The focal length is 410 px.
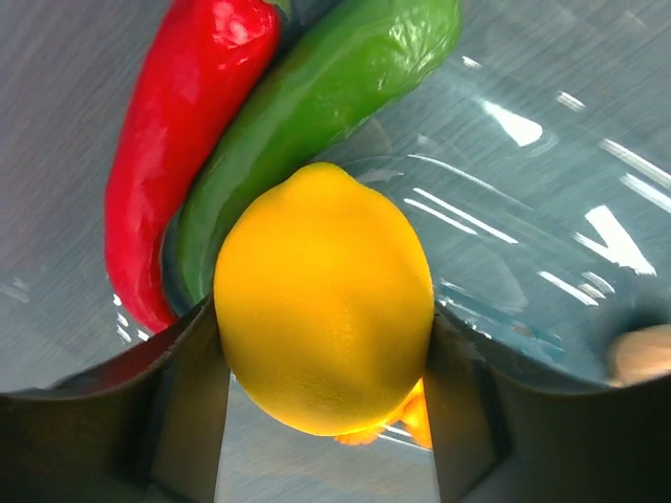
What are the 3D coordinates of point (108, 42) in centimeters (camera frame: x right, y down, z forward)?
(-7.5, -6.9, 13.3)

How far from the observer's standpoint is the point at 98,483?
2.45 inches

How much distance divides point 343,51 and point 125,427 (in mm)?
96

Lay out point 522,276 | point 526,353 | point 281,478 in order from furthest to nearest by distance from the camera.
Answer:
point 281,478, point 526,353, point 522,276

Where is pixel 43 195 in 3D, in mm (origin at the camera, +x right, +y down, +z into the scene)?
(-118, -23, 163)

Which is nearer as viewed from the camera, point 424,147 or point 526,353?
point 424,147

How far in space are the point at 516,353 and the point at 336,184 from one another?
61mm

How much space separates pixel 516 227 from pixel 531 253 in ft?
0.051

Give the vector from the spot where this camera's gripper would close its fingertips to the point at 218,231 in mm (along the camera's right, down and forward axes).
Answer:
(-36, -26, -11)

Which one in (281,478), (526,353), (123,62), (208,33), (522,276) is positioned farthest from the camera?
(281,478)

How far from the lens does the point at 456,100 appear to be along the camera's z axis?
0.143m

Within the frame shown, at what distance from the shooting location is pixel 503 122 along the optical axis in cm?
14.7

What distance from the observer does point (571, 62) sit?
13.6 cm

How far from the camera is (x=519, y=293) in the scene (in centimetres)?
19.0

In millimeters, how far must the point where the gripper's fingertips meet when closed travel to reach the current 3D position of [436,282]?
61

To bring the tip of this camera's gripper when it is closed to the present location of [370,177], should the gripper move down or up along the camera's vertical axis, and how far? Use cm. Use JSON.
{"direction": "up", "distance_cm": 4.8}

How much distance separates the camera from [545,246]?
17.6 centimetres

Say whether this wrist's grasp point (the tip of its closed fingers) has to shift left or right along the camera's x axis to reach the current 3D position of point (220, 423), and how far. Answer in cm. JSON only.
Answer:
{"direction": "left", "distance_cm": 3.1}

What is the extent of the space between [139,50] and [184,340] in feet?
0.325

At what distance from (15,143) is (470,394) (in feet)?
0.580

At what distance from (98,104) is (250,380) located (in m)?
0.111

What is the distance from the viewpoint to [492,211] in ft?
0.545

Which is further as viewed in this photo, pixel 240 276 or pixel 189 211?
pixel 189 211

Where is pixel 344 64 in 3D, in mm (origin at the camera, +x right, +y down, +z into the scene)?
(2, -49, 107)

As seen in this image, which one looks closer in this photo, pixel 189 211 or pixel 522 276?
pixel 189 211

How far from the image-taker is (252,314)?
0.360 ft

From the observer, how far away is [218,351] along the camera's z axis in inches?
4.60
